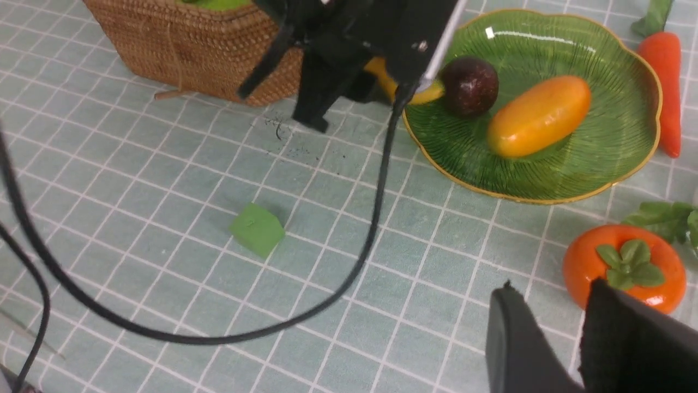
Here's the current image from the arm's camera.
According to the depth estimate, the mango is 46.1 cm from the camera.
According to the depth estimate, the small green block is 47.4 cm from the camera.
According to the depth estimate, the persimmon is 38.9 cm from the camera.
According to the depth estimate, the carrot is 50.1 cm from the camera.
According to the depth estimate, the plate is 50.6 cm from the camera.
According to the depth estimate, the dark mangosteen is 49.7 cm from the camera.
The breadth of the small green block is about 4.9 cm.
